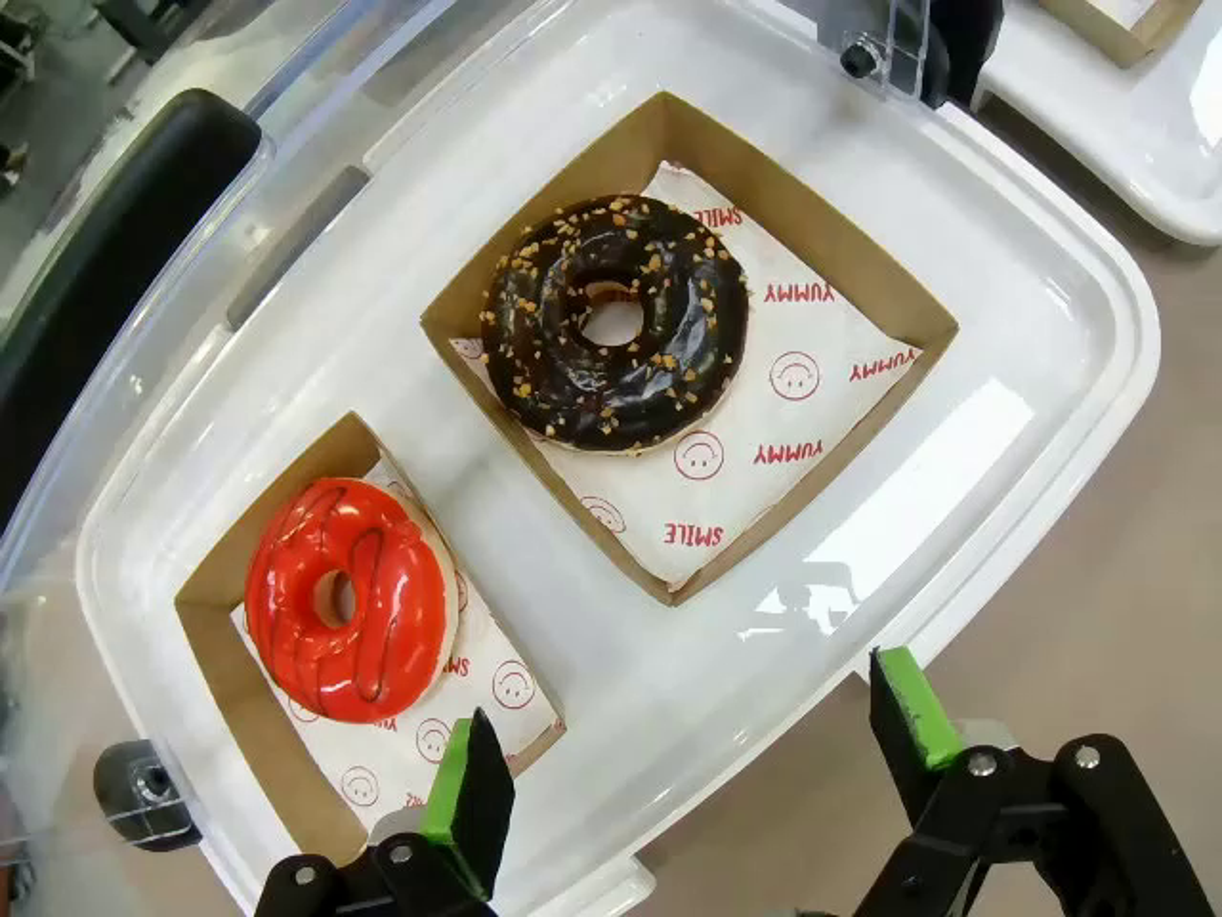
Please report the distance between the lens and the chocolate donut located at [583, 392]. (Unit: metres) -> 0.221 metres
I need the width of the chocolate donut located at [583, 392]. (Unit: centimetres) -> 8.9 centimetres
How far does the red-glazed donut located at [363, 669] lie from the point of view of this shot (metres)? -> 0.209 metres
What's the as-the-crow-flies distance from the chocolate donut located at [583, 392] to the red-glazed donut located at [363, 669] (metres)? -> 0.115 metres
